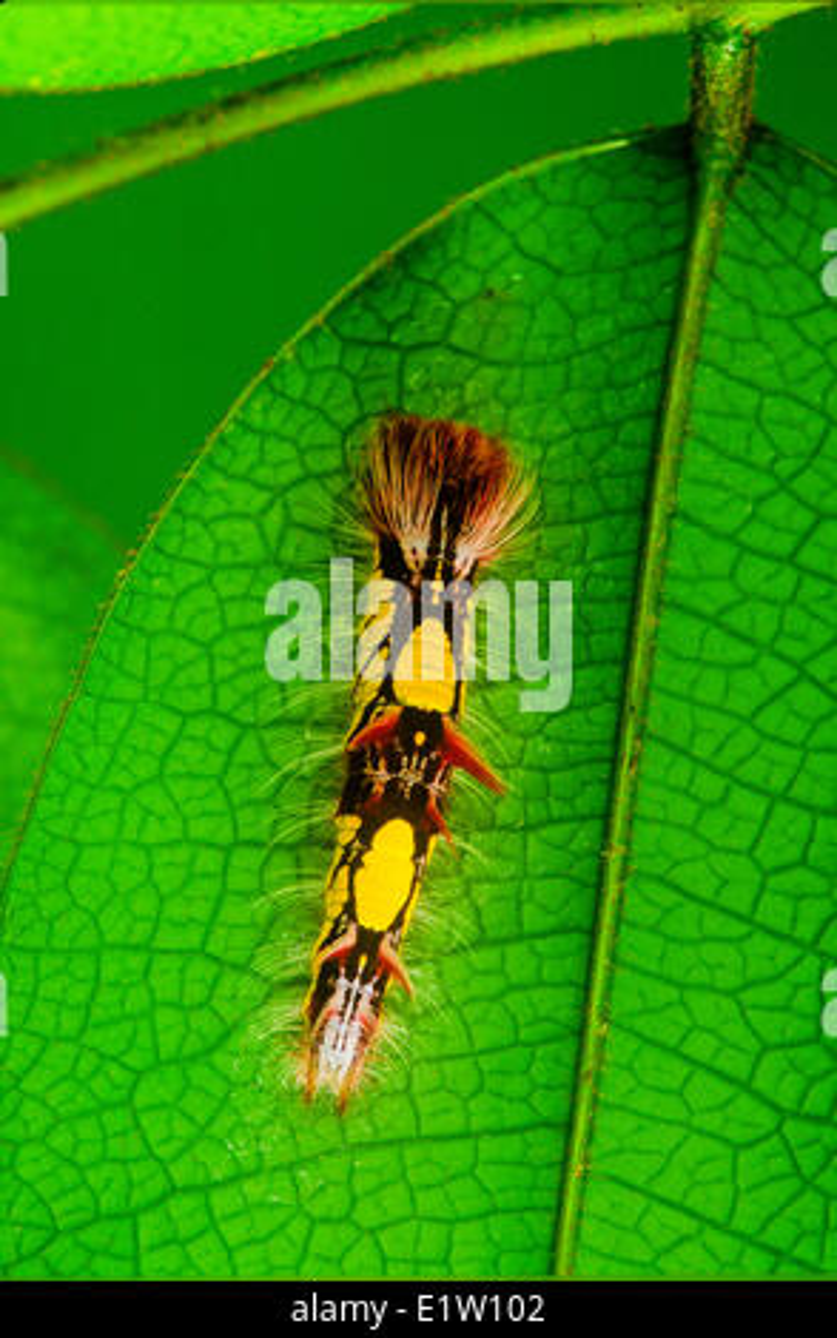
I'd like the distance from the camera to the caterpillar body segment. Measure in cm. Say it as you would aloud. thirteen centimetres
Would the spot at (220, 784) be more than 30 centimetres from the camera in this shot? nope
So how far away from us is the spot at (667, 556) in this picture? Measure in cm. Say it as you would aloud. twelve centimetres
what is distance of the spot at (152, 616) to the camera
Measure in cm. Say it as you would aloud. eleven centimetres
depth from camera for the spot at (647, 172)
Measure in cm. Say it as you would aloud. twelve centimetres
